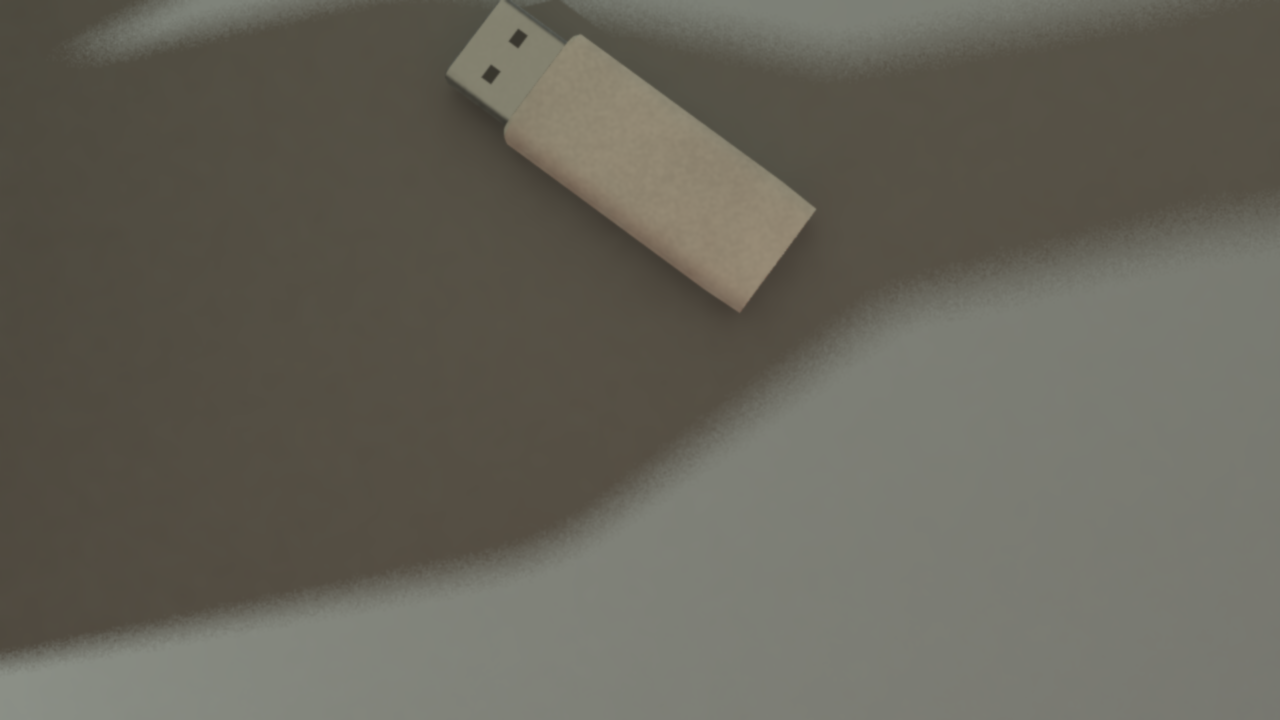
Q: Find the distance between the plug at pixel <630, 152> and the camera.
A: 9.0 inches.
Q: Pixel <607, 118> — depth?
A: 9.0 inches.
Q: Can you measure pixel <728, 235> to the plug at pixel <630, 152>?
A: 0.7 inches.
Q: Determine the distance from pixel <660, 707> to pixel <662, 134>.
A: 3.2 inches.
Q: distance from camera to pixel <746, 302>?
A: 9.0 inches.
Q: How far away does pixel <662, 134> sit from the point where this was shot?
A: 9.0 inches.
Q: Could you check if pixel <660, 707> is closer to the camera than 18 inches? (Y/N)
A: Y.
